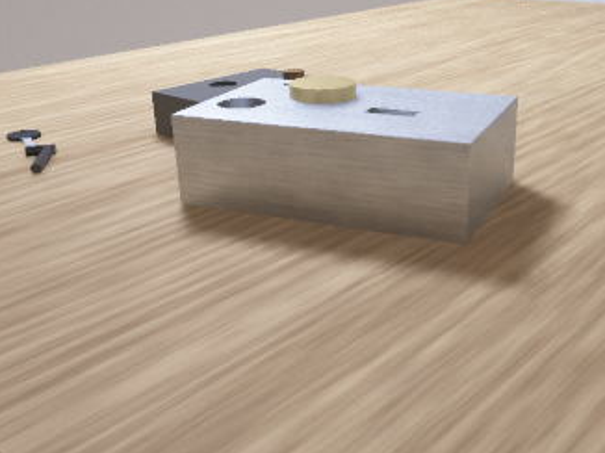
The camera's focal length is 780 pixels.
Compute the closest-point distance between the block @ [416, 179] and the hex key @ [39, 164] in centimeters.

12.3 cm.

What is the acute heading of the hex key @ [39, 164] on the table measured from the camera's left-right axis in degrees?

85°.

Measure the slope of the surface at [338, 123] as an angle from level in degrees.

2°.

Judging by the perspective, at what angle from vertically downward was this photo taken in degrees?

68°.

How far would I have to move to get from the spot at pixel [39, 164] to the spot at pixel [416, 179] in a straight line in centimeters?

27.8 cm.

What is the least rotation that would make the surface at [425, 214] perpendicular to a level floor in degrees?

0°.

